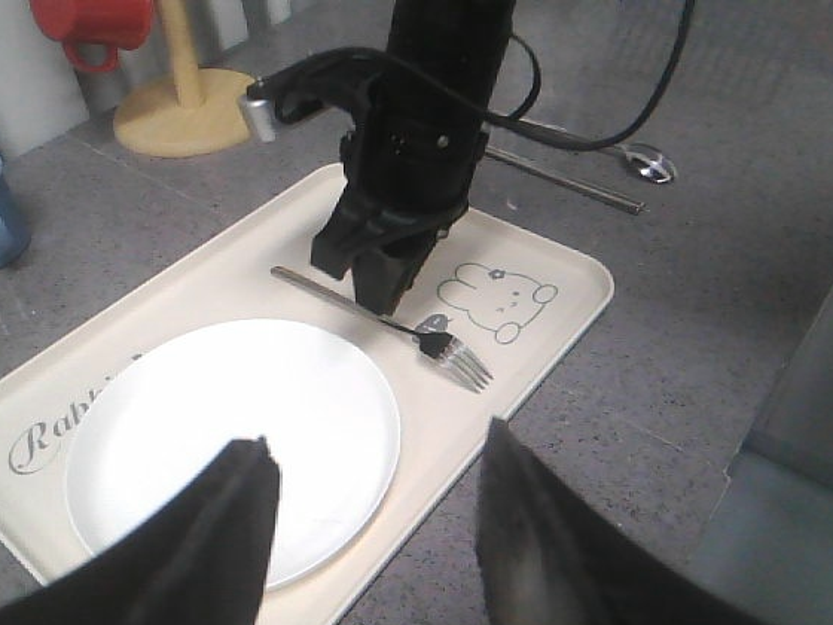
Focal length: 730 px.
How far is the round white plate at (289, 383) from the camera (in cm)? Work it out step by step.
Actual size ≈ 17.9 cm
Edges: (86, 416), (391, 475)
Size in the image = √((391 − 86)² + (475 − 416)²) = 311 px
Depth = focal length × actual size / size in the image = 730 × 17.9 / 311 = 42.0 cm
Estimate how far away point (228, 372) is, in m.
0.458
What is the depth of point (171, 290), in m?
0.523
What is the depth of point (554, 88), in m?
0.705
